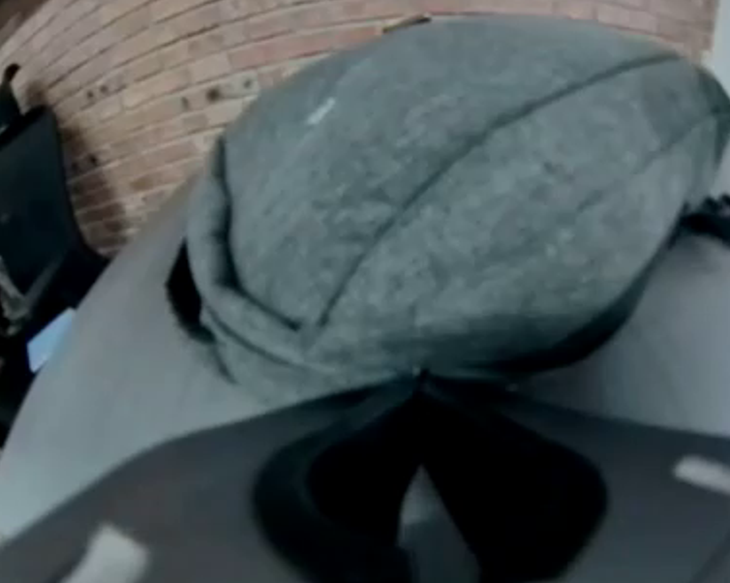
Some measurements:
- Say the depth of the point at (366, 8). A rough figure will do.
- Approximately 45 centimeters.
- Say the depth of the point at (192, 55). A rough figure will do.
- Approximately 52 centimeters.
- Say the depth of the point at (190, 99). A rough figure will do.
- Approximately 60 centimeters.
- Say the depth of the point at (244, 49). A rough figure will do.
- Approximately 52 centimeters.
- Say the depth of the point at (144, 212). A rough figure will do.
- Approximately 84 centimeters.
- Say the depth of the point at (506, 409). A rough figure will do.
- Approximately 8 centimeters.
